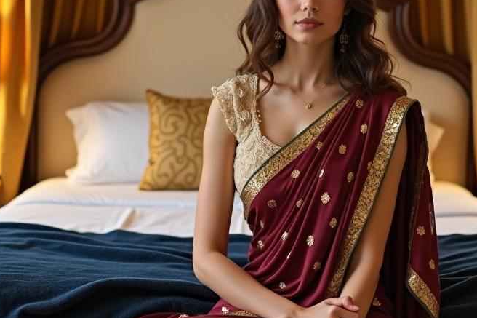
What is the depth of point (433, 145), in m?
3.939
